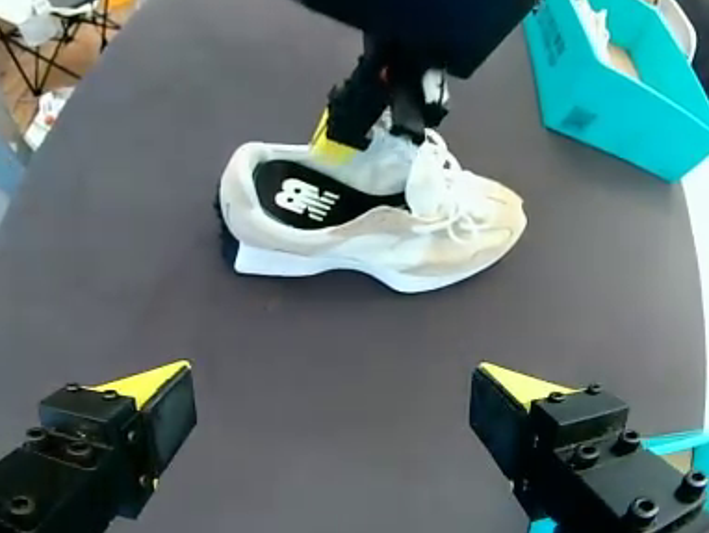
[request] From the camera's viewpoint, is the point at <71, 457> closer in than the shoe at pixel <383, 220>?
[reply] Yes
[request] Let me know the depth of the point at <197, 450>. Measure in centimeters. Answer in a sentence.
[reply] The estimated depth of the point at <197, 450> from the camera is 29.5 cm.
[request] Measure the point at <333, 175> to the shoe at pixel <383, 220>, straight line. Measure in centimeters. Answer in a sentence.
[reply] As the crow flies, the point at <333, 175> to the shoe at pixel <383, 220> is 7.0 cm.
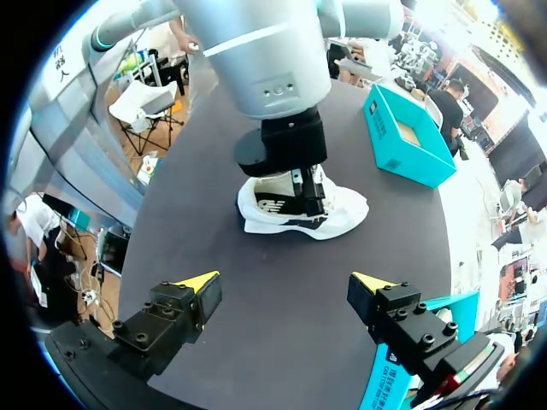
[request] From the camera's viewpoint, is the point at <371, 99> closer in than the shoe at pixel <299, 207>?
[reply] No
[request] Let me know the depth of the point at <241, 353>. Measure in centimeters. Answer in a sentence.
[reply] The estimated depth of the point at <241, 353> from the camera is 27.2 cm.
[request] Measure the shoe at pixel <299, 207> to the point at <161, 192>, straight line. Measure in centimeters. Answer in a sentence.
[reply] As the crow flies, the shoe at pixel <299, 207> to the point at <161, 192> is 35.4 cm.
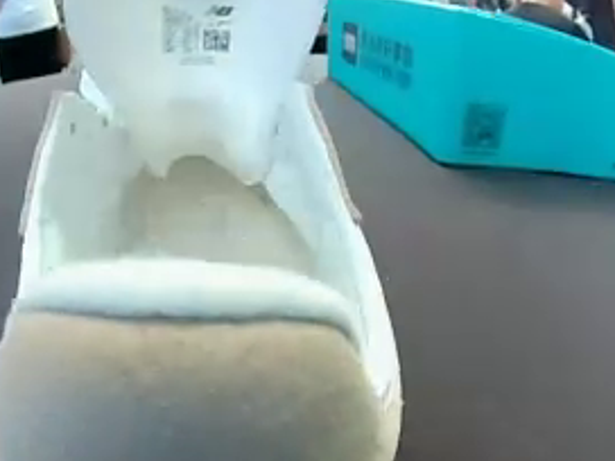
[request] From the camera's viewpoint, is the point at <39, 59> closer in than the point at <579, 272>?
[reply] No
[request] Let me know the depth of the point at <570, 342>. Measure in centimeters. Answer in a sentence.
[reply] The estimated depth of the point at <570, 342> from the camera is 22.7 cm.
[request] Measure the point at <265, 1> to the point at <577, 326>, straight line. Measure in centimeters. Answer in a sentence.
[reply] As the crow flies, the point at <265, 1> to the point at <577, 326> is 22.8 cm.
